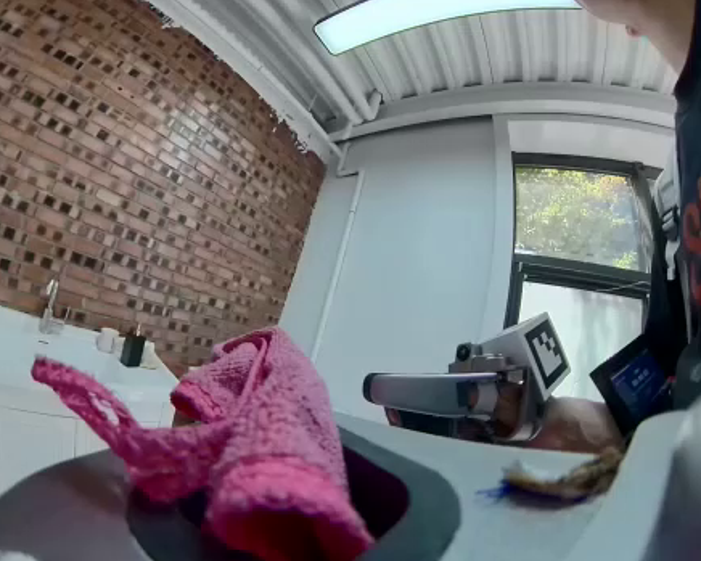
The depth of pixel (x=441, y=131) is 6ft.
From the camera's viewpoint, the closer of pixel (x=436, y=97) and pixel (x=415, y=335) is pixel (x=415, y=335).
Between pixel (x=497, y=270) and pixel (x=526, y=180), the one lying at greater depth is pixel (x=526, y=180).
The camera is separated from pixel (x=94, y=219) by 2ft.
The photo places pixel (x=402, y=77) at a depth of 5ft.
Pixel (x=415, y=335) lies at a distance from pixel (x=94, y=219) of about 6ft.
distance from pixel (x=402, y=77) to pixel (x=436, y=97) is roughly 1ft
